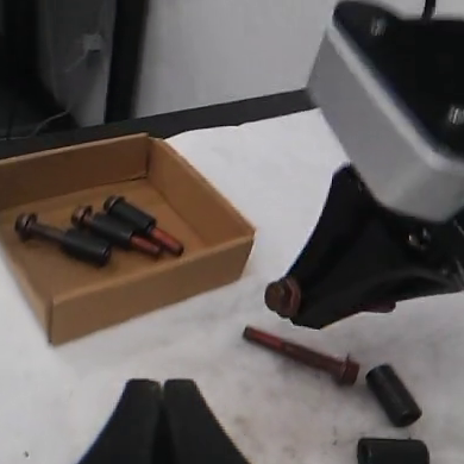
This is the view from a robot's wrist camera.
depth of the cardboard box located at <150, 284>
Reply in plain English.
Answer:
The depth is 375 millimetres.
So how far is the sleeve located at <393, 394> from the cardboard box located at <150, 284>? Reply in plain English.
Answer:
It's about 159 millimetres.
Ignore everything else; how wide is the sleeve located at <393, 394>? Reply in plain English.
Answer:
I'd put it at 18 millimetres.
